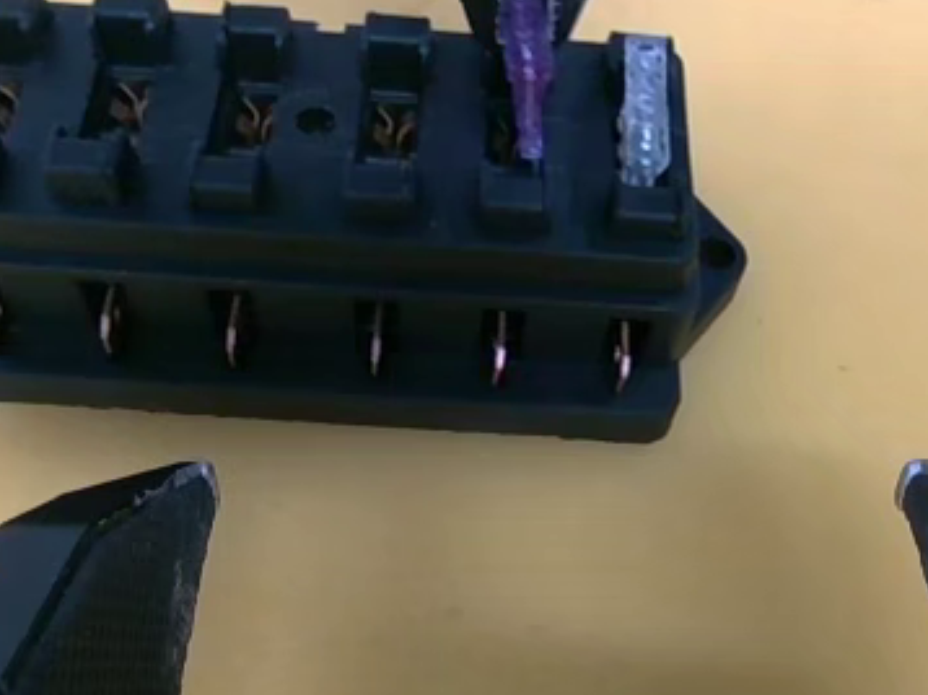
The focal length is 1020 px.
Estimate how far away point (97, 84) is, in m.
0.120
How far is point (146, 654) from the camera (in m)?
0.082
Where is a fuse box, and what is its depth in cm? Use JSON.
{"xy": [314, 211], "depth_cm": 11.1}
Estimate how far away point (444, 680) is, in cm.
11.3
